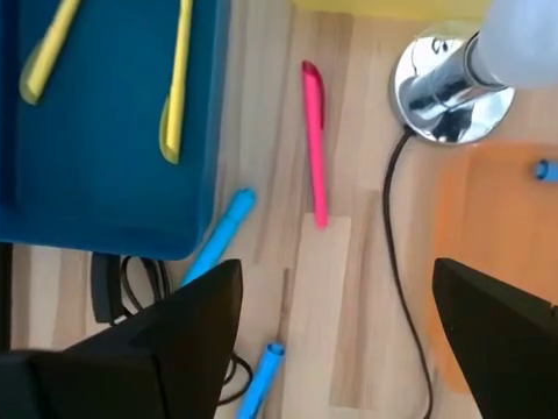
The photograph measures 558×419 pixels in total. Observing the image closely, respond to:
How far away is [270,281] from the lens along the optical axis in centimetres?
33.5

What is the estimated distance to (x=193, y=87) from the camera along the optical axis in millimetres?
321

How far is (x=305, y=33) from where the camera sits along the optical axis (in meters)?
0.311

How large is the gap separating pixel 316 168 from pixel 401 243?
0.100m

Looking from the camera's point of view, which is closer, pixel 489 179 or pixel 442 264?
pixel 442 264

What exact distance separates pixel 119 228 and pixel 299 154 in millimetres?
168

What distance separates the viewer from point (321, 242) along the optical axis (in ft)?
1.078

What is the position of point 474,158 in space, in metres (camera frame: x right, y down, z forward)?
(0.168, -0.043, 0.310)

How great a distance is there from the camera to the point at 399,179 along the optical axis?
317mm

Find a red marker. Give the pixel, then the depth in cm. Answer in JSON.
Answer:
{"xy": [314, 139], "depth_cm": 31.1}

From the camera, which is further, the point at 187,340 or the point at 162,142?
the point at 162,142

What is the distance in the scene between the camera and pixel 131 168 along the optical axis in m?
0.335

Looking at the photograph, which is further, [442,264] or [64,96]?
[64,96]

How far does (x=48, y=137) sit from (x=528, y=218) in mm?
421

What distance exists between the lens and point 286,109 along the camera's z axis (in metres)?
0.319

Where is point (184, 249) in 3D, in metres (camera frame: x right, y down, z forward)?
(-0.068, 0.029, 0.277)

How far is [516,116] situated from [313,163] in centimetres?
17.8

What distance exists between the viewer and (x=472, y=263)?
12.59 inches
